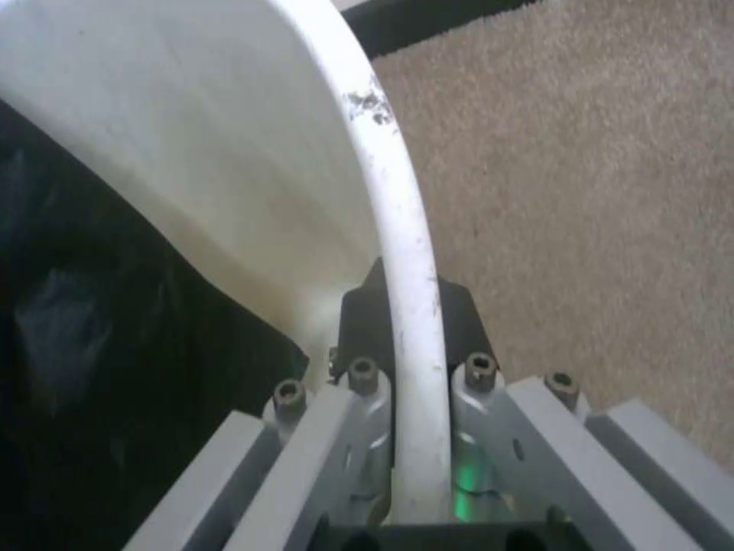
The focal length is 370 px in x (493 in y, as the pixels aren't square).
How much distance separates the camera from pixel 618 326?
1.019 ft

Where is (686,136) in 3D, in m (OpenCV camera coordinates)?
(0.287, -0.094, 0.334)

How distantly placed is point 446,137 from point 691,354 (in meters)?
0.255

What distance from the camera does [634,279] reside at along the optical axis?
0.316m

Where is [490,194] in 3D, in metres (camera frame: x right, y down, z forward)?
(0.119, -0.059, 0.366)

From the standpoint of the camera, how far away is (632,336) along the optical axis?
307 millimetres

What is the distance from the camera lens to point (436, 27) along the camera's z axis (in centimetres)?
42.7

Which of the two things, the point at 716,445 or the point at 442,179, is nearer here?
the point at 716,445

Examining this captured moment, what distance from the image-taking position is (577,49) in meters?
0.380

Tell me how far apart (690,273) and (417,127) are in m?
0.266

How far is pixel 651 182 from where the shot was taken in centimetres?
33.2

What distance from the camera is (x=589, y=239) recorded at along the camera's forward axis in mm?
333

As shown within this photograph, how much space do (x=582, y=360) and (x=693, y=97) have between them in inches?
8.48

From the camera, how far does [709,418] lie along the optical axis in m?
0.281

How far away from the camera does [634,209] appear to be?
33.0 cm

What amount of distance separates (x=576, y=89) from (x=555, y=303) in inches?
6.67

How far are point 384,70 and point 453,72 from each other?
7.9 cm

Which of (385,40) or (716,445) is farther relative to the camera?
(385,40)

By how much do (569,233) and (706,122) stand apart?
0.142m

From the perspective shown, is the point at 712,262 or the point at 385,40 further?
the point at 385,40

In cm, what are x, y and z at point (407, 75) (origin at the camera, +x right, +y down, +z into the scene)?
(4.3, -17.1, 42.3)
